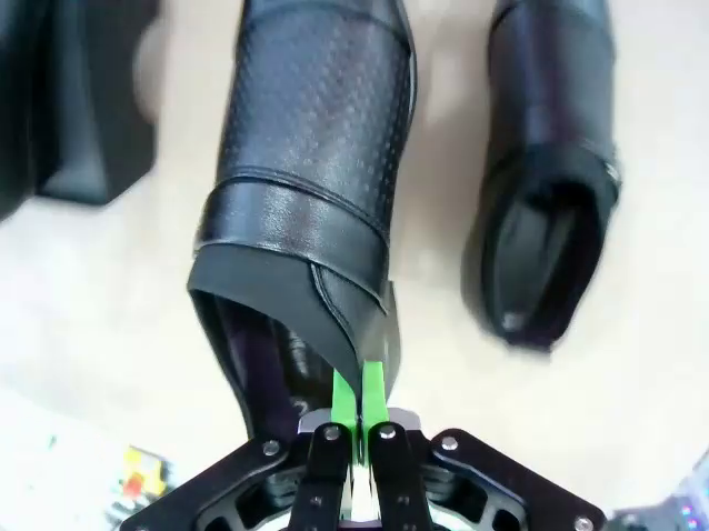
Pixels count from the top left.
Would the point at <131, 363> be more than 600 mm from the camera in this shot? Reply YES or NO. NO
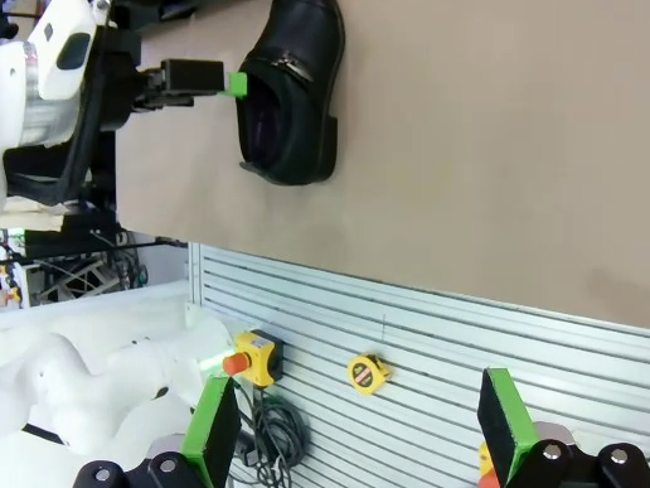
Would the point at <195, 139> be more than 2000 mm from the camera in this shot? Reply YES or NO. NO
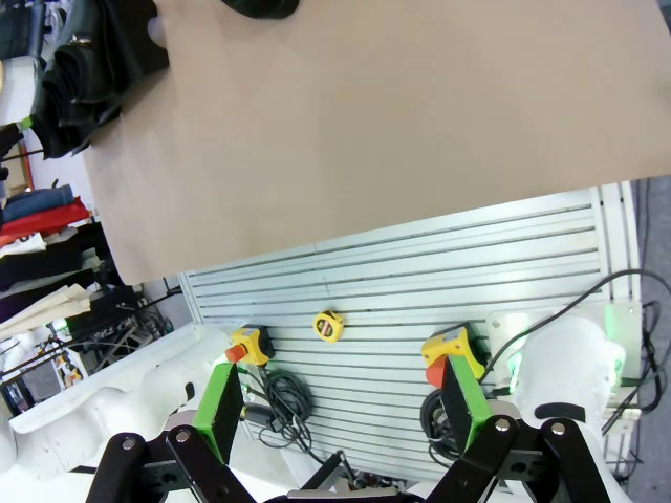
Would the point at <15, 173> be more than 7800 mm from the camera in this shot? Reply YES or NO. NO
